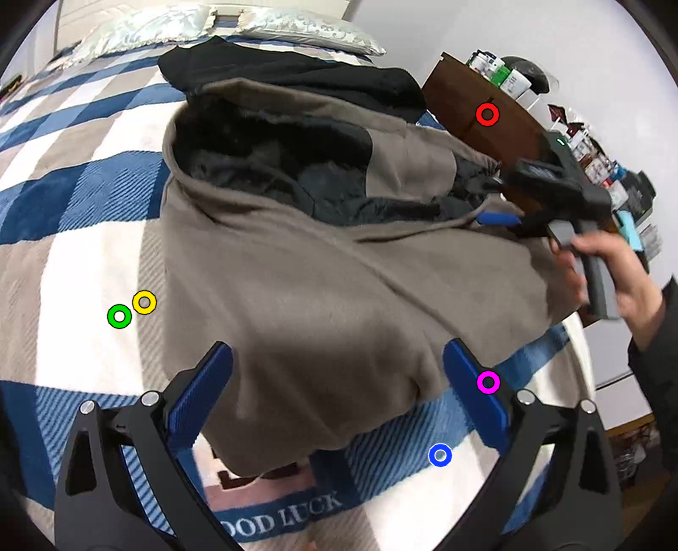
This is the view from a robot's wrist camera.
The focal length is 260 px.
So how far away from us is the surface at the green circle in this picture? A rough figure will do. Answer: Relative to the camera, the surface at the green circle sits at a depth of 0.17 m.
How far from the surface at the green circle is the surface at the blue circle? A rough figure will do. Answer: The straight-line distance between the surface at the blue circle and the surface at the green circle is 0.33 m.
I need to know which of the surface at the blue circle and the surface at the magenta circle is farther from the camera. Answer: Between the surface at the blue circle and the surface at the magenta circle, the one lying at greater depth is the surface at the blue circle.
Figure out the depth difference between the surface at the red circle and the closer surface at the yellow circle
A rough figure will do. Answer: The depth of the surface at the red circle exceeds that of the surface at the yellow circle by 0.60 m.
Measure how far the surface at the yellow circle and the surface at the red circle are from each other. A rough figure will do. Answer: The straight-line distance between the surface at the yellow circle and the surface at the red circle is 1.20 m.
